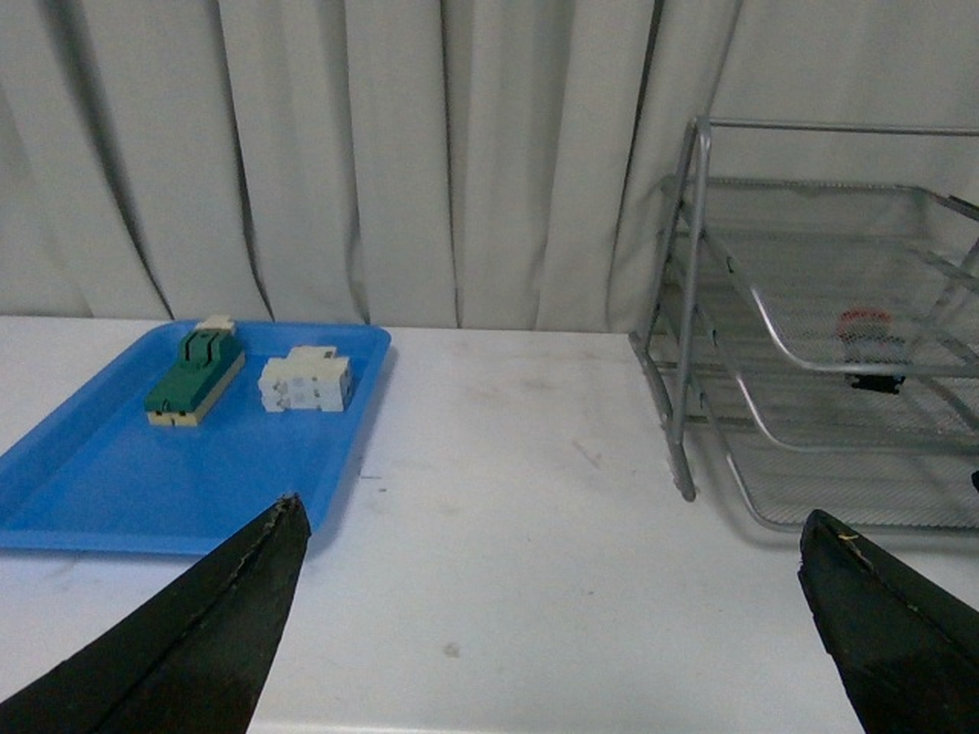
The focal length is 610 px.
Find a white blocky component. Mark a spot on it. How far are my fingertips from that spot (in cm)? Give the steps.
Where the fingertips would meet: at (542, 504), depth ≈ 10.2 cm
White blocky component: at (308, 381), depth ≈ 57.5 cm
Ahead = object depth − fingertip depth = 57.5 − 10.2 = 47.3 cm
Right of the fingertips ≈ -17.9 cm
Down from the fingertips ≈ -1.6 cm
Straight-line distance = √(ahead² + right² + down²) = √(47.3² + (-17.9)² + (-1.6)²) = 50.6 cm
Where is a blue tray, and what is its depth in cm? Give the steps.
Pixel: (97, 480)
Edges: (30, 433), (353, 442)
Size in the image = √((353 − 30)² + (442 − 433)²) = 323 px
Real size ≈ 26.9 cm
Depth = focal length × real size / size in the image = 610 × 26.9 / 323 = 50.8 cm
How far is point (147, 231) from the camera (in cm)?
66.4
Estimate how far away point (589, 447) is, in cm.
54.9
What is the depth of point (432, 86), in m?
0.574
